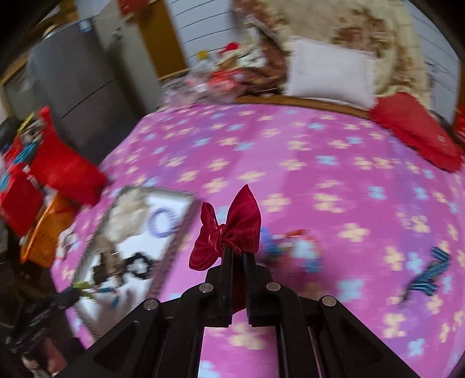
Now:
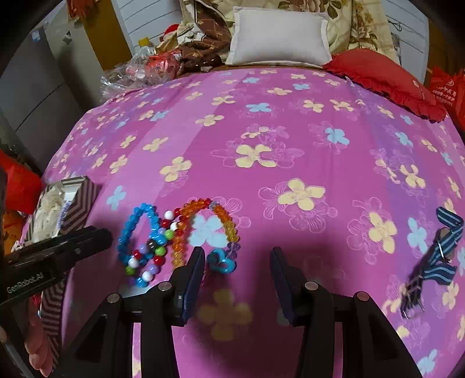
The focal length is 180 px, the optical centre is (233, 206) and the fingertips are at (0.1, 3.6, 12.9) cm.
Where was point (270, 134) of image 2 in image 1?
[338, 187]
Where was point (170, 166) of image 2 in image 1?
[269, 199]
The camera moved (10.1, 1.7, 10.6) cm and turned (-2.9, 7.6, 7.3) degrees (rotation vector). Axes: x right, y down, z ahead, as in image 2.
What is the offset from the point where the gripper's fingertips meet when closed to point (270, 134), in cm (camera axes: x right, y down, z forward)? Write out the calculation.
In image 1: (338, 187)
Lens distortion: too large to triangulate
Estimated depth ≈ 21.0 cm
Right of the camera ≈ 4.6 cm
Down from the camera ≈ -9.1 cm
Offset = (right, down, depth) - fingertips = (4.6, -9.1, 21.0) - (0.1, 3.6, 12.9) = (4.5, -12.7, 8.1) cm
Would the fingertips close on that exact spot? no
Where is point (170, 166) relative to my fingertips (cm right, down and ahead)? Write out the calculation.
In image 1: (269, 199)
Lens distortion: too large to triangulate
Estimated depth ≈ 21.2 cm
Right of the camera ≈ -8.0 cm
Down from the camera ≈ -5.1 cm
Offset = (right, down, depth) - fingertips = (-8.0, -5.1, 21.2) - (0.1, 3.6, 12.9) = (-8.1, -8.7, 8.3) cm
Would the fingertips close on that exact spot? no
